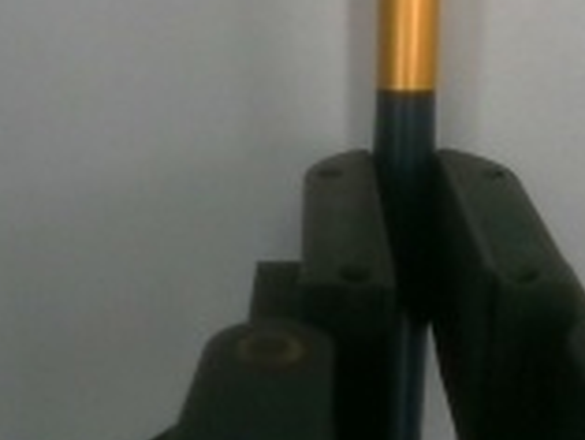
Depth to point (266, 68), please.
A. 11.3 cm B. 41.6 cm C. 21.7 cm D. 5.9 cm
A.
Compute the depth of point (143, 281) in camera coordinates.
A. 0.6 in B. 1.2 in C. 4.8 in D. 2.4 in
C.
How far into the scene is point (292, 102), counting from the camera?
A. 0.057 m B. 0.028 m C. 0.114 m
C.
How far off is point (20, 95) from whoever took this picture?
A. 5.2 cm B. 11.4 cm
B.
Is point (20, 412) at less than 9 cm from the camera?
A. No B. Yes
A.
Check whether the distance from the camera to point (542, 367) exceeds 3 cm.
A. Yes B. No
A.
